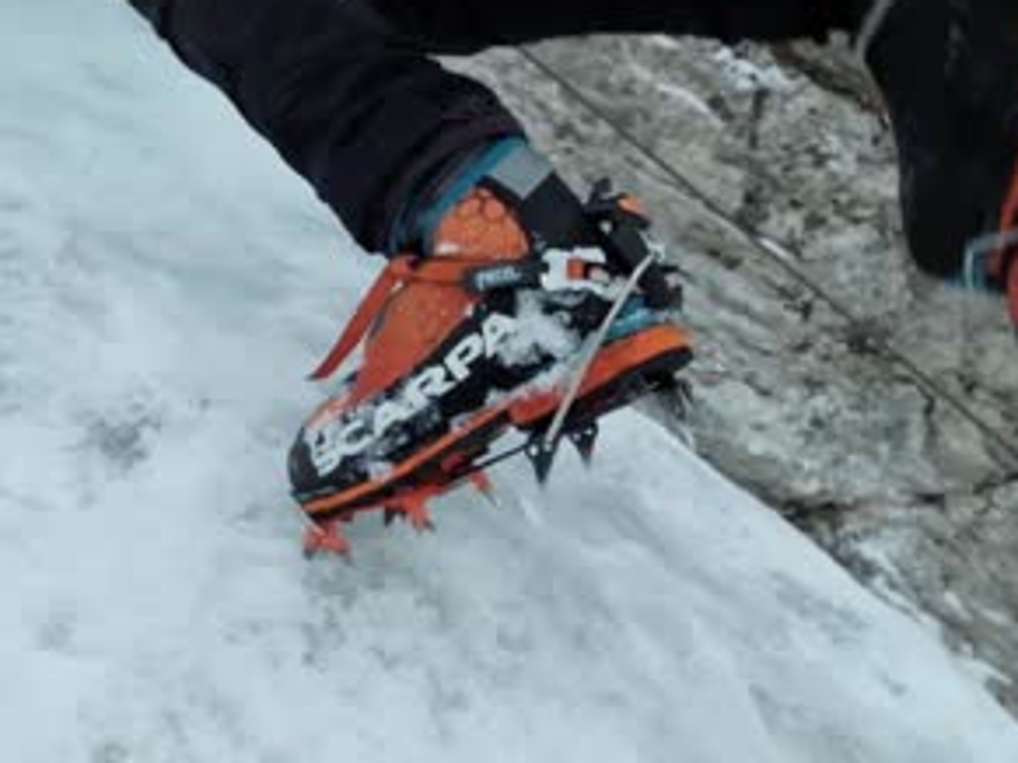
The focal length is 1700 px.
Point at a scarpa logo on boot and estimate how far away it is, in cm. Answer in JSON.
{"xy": [411, 397], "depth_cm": 121.2}
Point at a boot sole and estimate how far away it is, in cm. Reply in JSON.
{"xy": [512, 414], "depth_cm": 119.2}
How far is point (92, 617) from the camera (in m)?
1.196
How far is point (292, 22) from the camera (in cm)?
118.9
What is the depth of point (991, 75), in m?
0.977
